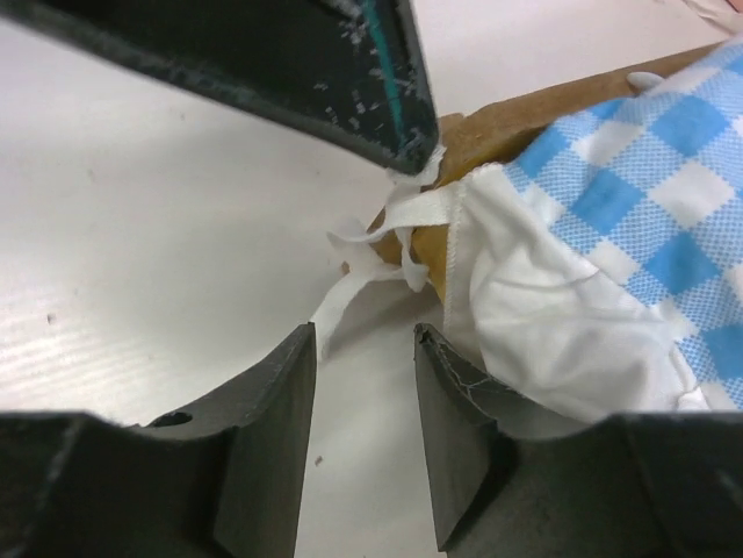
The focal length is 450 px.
Query: left shift needed to align gripper with the gingham at pixel (639, 174)?
Result: no
